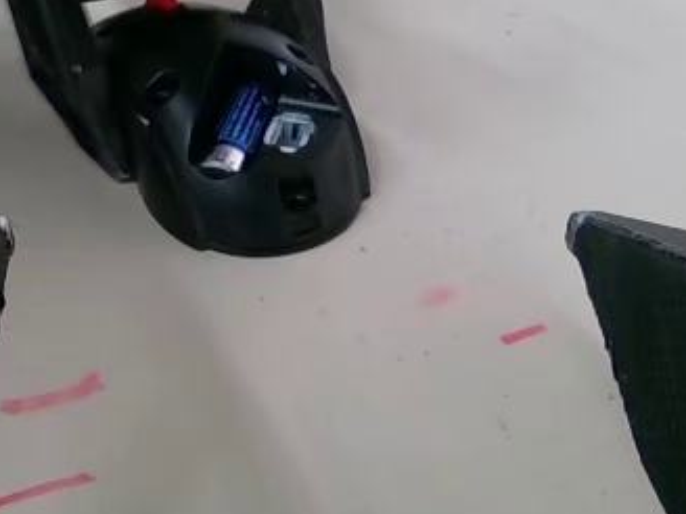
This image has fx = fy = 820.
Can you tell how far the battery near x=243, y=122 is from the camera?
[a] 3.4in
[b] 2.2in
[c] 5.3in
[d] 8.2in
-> d
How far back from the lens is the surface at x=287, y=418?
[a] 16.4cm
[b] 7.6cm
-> a
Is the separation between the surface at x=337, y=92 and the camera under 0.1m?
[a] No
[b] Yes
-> a
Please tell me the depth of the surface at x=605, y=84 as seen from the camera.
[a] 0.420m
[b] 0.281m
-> b
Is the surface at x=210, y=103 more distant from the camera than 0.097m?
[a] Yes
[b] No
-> a
